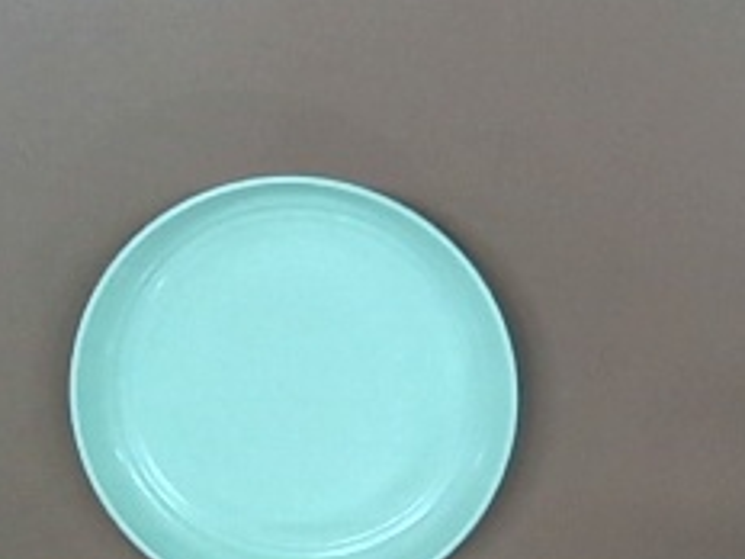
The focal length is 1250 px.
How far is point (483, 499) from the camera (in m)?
0.561
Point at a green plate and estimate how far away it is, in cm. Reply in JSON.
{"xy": [297, 393], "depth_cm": 57.2}
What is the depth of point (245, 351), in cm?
56.9
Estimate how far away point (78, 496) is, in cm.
58.8
